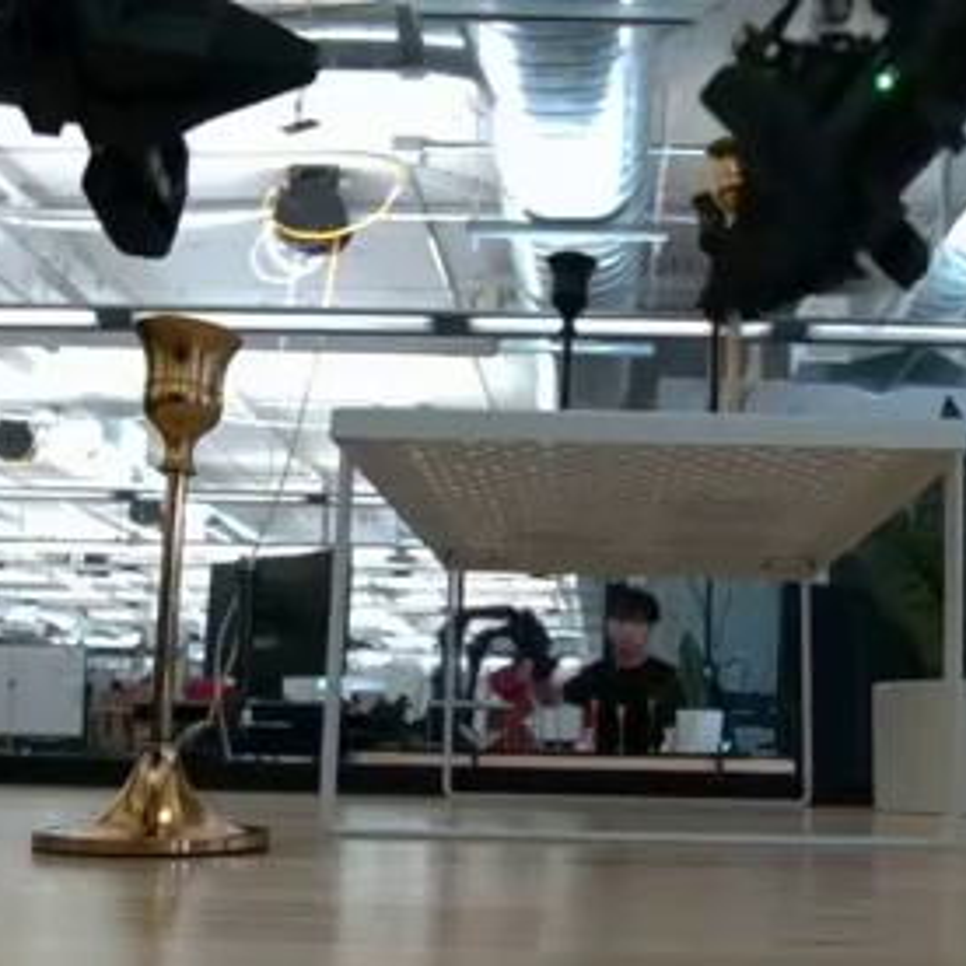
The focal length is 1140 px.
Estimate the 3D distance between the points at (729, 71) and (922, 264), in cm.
17.7
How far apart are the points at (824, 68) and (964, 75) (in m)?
0.065
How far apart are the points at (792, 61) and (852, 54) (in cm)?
2.8
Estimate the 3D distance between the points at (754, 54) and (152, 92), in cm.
27.7
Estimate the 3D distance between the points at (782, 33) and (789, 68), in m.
0.016
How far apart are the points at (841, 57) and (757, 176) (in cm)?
7.0
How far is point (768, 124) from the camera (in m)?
0.486
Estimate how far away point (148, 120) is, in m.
0.486
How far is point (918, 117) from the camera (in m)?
0.527
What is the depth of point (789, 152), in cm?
48.3
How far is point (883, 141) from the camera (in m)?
0.533
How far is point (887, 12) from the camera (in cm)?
56.5
